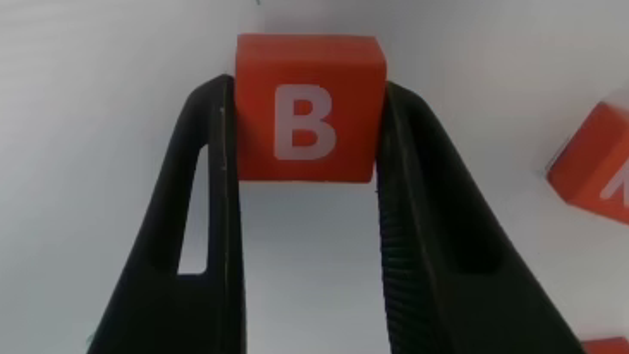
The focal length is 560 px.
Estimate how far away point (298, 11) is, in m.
0.152
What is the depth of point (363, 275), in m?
0.197
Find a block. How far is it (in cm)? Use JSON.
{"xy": [308, 78], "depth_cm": 11.2}
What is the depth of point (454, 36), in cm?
15.5
